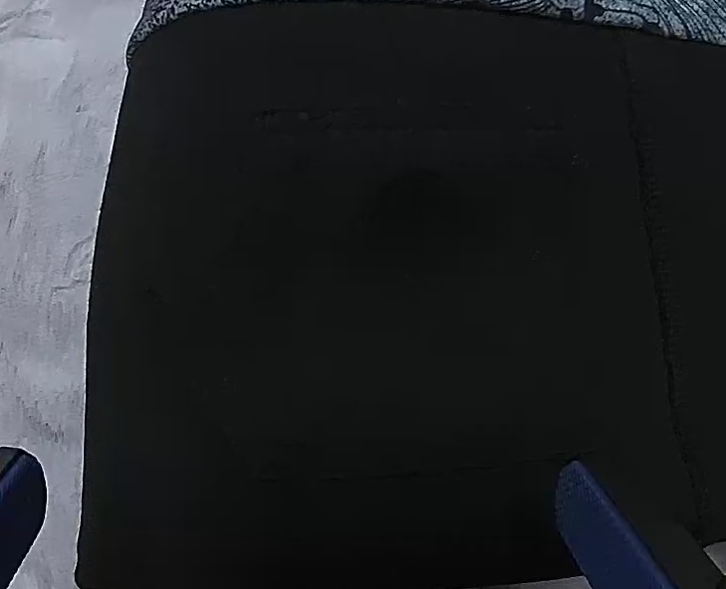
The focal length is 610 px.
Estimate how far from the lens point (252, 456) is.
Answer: 163 mm.
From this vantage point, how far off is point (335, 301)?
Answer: 168 mm.
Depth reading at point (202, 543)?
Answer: 160 mm.
